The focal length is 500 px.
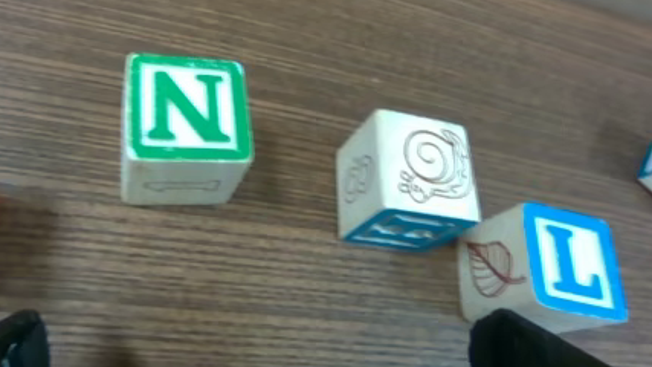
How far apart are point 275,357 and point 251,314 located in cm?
1.3

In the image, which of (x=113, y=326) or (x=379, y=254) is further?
(x=379, y=254)

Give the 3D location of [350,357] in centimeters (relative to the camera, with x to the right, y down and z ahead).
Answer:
(0.6, 4.9, 14.3)

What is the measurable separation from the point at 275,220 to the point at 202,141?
42 millimetres

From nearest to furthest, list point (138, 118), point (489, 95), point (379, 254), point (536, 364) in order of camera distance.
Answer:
point (536, 364) → point (138, 118) → point (379, 254) → point (489, 95)

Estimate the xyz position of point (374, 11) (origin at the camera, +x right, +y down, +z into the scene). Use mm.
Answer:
(20, -72, 207)

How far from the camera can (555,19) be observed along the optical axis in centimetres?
25.6

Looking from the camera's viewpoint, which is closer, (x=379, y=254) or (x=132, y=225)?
(x=132, y=225)

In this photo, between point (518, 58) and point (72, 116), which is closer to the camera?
point (72, 116)

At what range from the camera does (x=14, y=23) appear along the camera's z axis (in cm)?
14.1

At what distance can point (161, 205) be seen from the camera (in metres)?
0.14

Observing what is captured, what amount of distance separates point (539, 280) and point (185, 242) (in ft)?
0.32

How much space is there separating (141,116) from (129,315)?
5.1cm

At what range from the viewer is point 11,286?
114 mm

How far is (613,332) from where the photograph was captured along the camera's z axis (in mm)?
186

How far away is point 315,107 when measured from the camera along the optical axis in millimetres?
174

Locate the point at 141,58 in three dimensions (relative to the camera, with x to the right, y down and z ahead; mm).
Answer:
(-47, -31, 119)

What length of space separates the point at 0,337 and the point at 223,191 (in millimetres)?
68

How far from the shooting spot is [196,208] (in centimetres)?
14.1

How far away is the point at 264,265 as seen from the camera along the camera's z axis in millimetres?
143

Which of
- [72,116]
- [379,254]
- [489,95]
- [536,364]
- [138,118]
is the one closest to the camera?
[536,364]

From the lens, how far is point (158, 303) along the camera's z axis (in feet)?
0.42

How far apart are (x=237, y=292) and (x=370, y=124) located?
0.06 metres
